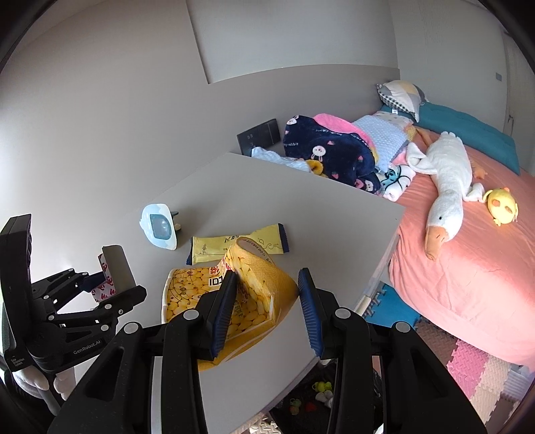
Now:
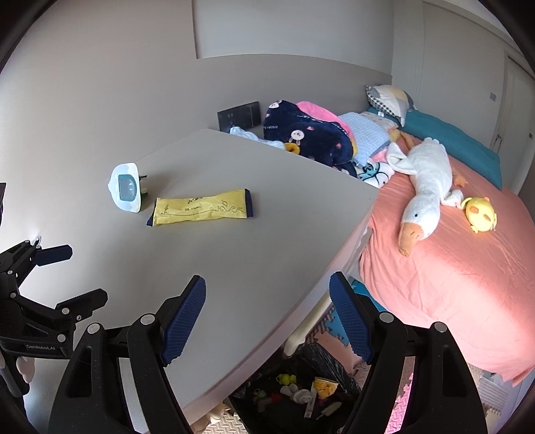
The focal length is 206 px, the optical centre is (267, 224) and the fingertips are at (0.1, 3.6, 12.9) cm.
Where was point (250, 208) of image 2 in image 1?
[286, 243]
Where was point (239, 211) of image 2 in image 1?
[276, 248]
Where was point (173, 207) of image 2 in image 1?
[210, 246]
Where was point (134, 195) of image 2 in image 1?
[169, 234]
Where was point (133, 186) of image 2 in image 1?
[166, 225]
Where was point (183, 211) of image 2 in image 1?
[222, 250]
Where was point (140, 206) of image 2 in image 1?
[176, 244]
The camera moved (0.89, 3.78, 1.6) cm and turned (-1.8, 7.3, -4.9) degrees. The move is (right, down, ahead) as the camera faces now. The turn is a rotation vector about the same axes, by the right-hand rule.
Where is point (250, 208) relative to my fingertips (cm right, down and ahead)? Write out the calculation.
Same point in image 1: (286, 243)
Lens distortion: small
Corrected for the turn = (286, 243) rotated by (1.8, -7.3, 4.9) degrees = (258, 237)
Parallax in y = 237 - 208 = 29 px
Pixels from centre = 237 - 224 = 13 px
Depth = (focal length * move down - pixels from centre * move ahead) / parallax = (206 * 3.78 - 13 * 1.6) / 29 = (778.68 - 20.8) / 29 = 757.88 / 29 = 26.1 cm
Right of the camera = (x - centre x) * depth / focal length = (250 - 267) * 26.1 / 206 = -2.2 cm
Down from the camera = (y - centre y) * depth / focal length = (208 - 224) * 26.1 / 206 = -2.0 cm
From the fingertips = (right, down, depth) - fingertips = (-2.2, -2.0, 26.1) - (0.1, 3.6, 12.9) = (-2.3, -5.6, 13.2) cm
Between the fingers? no
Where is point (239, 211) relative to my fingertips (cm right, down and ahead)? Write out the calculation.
Same point in image 1: (276, 248)
Lens distortion: small
Corrected for the turn = (276, 248) rotated by (1.8, -7.3, 4.9) degrees = (248, 241)
Parallax in y = 241 - 211 = 30 px
Pixels from centre = 241 - 224 = 17 px
Depth = (focal length * move down - pixels from centre * move ahead) / parallax = (206 * 3.78 - 17 * 1.6) / 30 = (778.68 - 27.2) / 30 = 751.48 / 30 = 25.0 cm
Right of the camera = (x - centre x) * depth / focal length = (239 - 267) * 25.0 / 206 = -3.4 cm
Down from the camera = (y - centre y) * depth / focal length = (211 - 224) * 25.0 / 206 = -1.6 cm
From the fingertips = (right, down, depth) - fingertips = (-3.4, -1.6, 25.0) - (0.1, 3.6, 12.9) = (-3.5, -5.2, 12.1) cm
Between the fingers? no
